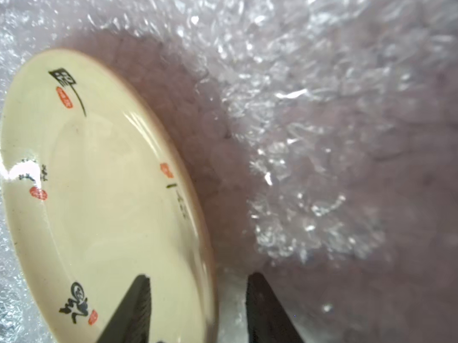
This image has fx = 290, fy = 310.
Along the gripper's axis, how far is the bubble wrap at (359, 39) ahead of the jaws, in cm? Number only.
1.0
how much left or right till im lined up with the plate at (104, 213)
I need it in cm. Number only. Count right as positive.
-4.7
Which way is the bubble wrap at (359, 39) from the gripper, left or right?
right
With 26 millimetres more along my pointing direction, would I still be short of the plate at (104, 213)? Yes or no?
yes
